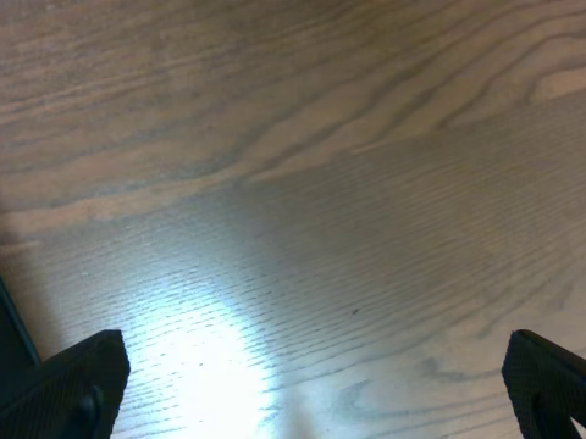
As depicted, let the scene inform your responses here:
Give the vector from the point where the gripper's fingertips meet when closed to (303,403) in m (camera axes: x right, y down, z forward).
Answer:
(0.004, 0.112, 0.221)

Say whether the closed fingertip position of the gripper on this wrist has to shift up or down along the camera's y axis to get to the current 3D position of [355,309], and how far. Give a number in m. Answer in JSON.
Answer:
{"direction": "down", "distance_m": 0.035}

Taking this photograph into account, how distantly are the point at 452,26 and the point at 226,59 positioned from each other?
6.27 inches

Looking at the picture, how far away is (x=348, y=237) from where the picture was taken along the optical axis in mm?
293

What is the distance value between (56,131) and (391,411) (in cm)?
32.6

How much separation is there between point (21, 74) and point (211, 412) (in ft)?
0.870

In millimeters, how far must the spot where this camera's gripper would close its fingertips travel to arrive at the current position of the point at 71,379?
50

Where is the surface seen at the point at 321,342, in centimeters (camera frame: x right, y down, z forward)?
(2.3, 9.5, 30.7)

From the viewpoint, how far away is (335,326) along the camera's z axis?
0.306 metres

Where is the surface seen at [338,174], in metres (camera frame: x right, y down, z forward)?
(0.033, -0.032, 0.283)

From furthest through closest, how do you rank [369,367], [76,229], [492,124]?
[369,367] → [492,124] → [76,229]

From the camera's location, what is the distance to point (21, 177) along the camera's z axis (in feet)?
0.847

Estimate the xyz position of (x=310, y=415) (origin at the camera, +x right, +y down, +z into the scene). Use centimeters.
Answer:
(1.5, 15.8, 31.9)

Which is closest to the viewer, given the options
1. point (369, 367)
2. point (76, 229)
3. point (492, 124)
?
point (76, 229)

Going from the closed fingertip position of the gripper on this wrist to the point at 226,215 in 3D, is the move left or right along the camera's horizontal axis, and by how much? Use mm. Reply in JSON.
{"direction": "left", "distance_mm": 50}

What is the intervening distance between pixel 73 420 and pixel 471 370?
0.330 m

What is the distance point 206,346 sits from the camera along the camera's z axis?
0.972 ft

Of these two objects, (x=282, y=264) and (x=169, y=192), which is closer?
(x=169, y=192)

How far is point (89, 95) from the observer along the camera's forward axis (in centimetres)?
25.3

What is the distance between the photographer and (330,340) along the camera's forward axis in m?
0.308

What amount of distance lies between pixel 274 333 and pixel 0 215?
19.9 cm

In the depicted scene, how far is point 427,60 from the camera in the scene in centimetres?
27.5

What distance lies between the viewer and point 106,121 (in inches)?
10.14

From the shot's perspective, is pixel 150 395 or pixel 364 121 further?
pixel 150 395

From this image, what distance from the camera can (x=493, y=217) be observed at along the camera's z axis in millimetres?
305

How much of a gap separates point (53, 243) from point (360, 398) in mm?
257
